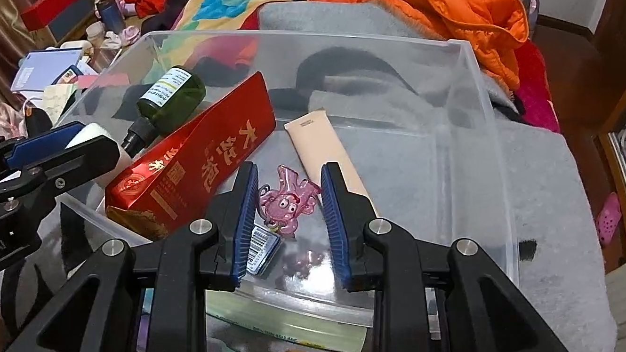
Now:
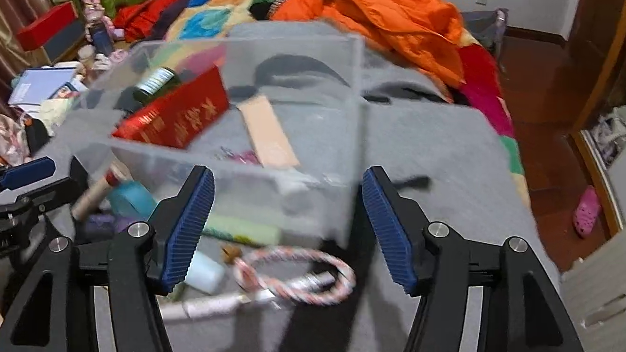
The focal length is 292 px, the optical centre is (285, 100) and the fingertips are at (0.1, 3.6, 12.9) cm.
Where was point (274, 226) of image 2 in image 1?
[357, 327]
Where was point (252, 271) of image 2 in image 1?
out of view
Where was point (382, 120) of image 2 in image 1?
[479, 155]
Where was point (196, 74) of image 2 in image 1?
[231, 84]
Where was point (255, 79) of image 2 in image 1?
[298, 79]
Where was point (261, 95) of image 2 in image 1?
[317, 109]
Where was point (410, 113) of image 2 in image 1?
[505, 143]
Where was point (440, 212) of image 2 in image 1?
[541, 282]
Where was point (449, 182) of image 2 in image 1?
[551, 244]
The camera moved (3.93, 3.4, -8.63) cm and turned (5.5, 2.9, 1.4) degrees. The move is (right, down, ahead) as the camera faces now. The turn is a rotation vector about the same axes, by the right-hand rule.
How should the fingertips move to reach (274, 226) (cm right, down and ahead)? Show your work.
In image 1: (357, 327)
Lens distortion: too large to triangulate
Estimated depth ≈ 18.2 cm
Right of the camera ≈ -0.7 cm
Down from the camera ≈ 8.4 cm
Offset = (right, down, depth) − fingertips = (-0.7, 8.4, 18.2) − (0.1, 3.6, 12.9) = (-0.8, 4.8, 5.3) cm
Between the fingers? no
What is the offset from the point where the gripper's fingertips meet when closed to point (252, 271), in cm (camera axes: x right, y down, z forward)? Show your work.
In image 1: out of view, so can't triangulate
Estimated depth ≈ 15.2 cm
Right of the camera ≈ -1.9 cm
Down from the camera ≈ 10.2 cm
Offset = (right, down, depth) − fingertips = (-1.9, 10.2, 15.2) − (0.1, 3.6, 12.9) = (-2.0, 6.6, 2.3) cm
Between the fingers? no
